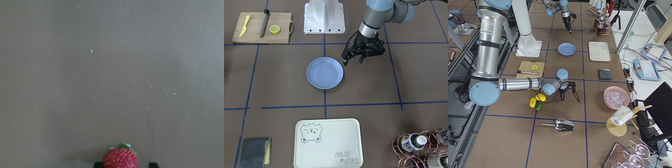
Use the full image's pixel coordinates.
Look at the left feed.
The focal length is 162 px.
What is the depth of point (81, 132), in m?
0.158
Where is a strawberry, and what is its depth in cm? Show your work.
Pixel: (121, 159)
Edge pixels: (104, 155), (136, 155)
Apparent size = 136 - 104 = 32 px
True size ≈ 2.7 cm
Depth = focal length · true size / apparent size = 162 · 2.7 / 32 = 13.7 cm
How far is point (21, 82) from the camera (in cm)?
15.8
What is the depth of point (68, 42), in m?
0.159
